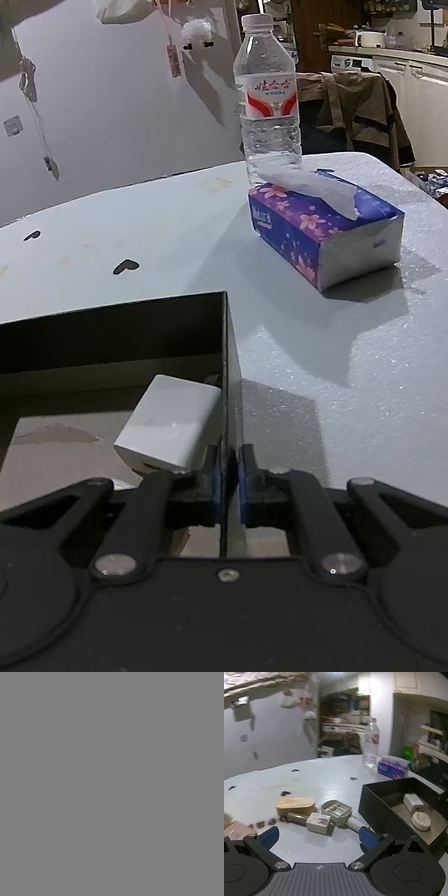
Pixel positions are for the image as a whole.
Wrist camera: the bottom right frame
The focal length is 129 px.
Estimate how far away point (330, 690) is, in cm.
222.7
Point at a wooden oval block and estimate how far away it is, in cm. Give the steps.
Position in the image: (295, 806)
Edge pixels: (276, 807), (314, 805)
Span in pixels = sqrt((314 - 276)**2 + (807 - 805)**2) = 38 px
True span ~ 8.2 cm
Distance = focal length * true span / span in pixels = 129 * 8.2 / 38 = 27.8 cm
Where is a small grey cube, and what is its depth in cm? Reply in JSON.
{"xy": [318, 822], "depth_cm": 22.9}
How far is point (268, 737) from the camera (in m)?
0.934
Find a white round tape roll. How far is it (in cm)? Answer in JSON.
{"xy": [421, 821], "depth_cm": 21.7}
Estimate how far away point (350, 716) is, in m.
2.570
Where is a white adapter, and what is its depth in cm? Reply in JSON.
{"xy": [413, 802], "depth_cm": 25.9}
